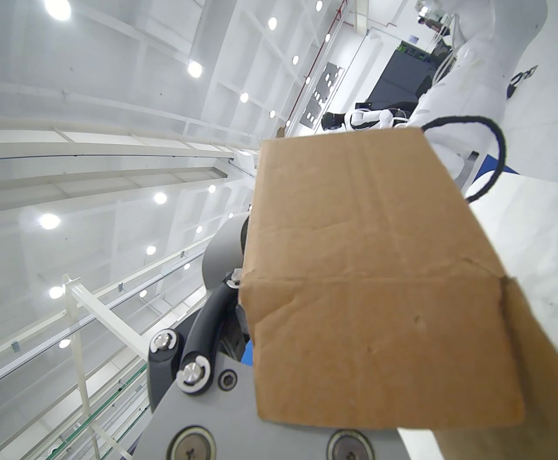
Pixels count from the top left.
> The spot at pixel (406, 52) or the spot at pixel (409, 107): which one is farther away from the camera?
The spot at pixel (406, 52).
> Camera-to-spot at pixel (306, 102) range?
About 7.28m.
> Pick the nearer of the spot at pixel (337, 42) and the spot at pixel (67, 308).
The spot at pixel (67, 308).
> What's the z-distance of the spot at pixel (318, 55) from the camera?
About 6.69m.
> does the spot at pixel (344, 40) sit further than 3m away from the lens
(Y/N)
Y.
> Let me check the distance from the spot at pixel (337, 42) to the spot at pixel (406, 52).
About 2.72m.
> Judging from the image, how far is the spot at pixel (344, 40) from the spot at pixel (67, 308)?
About 10.13m.
